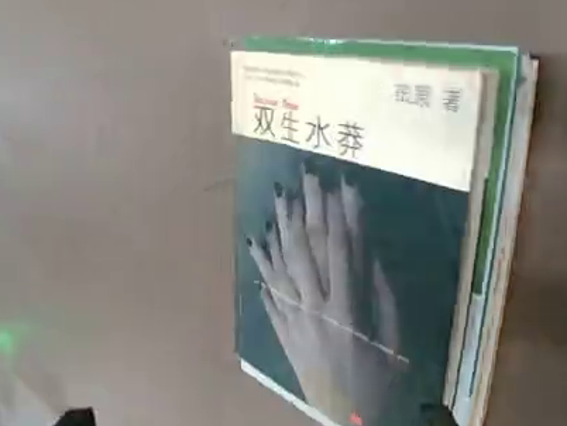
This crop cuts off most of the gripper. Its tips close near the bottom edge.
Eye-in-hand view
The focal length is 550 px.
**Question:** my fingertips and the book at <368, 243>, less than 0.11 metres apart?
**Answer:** no

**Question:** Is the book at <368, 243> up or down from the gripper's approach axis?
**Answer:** up

